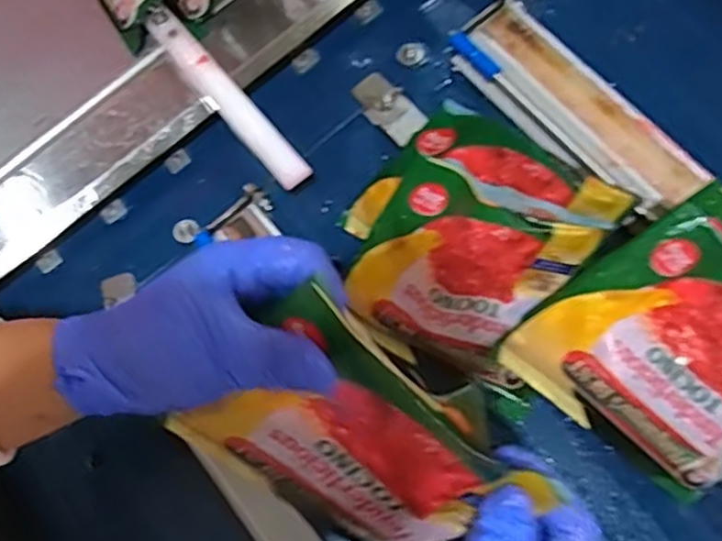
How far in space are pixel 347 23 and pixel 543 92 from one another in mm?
160

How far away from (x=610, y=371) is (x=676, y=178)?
0.143m

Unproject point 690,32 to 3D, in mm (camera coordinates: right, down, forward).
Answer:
(228, -169, 561)

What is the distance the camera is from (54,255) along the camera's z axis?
1.731 feet

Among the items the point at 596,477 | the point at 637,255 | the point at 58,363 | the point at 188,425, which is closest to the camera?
the point at 58,363

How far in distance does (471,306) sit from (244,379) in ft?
0.704

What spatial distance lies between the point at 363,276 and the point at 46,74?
0.294 m

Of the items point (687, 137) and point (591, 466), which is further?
point (687, 137)

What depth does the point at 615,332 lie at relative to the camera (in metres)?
0.449

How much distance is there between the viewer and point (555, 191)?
0.461 m

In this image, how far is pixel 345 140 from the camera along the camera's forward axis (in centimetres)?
54.8

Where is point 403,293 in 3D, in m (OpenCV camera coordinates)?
(0.025, 0.015, 0.481)

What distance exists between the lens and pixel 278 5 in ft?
1.771

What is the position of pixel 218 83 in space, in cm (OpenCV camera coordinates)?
(-10.4, -13.6, 51.5)

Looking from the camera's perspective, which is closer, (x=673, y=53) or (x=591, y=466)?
(x=591, y=466)

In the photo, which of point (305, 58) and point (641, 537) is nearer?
point (641, 537)

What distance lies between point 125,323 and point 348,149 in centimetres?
28.6

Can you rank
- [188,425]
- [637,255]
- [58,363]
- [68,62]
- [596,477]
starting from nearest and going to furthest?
[58,363] < [188,425] < [637,255] < [596,477] < [68,62]

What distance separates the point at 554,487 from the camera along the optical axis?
294 millimetres

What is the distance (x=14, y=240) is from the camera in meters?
0.495

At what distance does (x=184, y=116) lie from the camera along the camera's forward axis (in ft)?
1.727

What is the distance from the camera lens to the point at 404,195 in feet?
1.535

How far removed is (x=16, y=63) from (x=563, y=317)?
44.2cm
